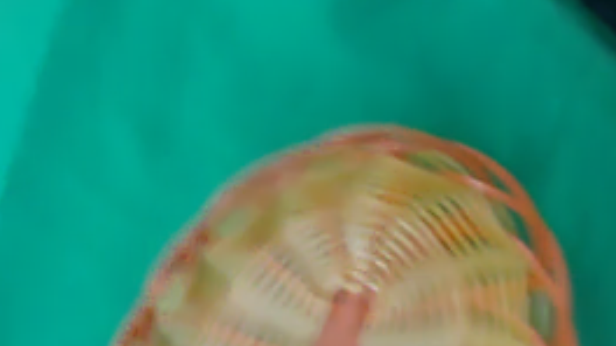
Query: distance camera the surface at (101, 333)
Report lengths in millimeters.
Result: 353
Query: Could you check if the surface at (138, 337) is closer to the camera than 200 millimetres?
Result: no
Query: I want to know how far the surface at (127, 260) is from the camera. Report lengths in millimeters.
Result: 353
Query: I'd like to know the distance between the surface at (138, 337) and the surface at (603, 139). Report lengths in millimeters.
Result: 176
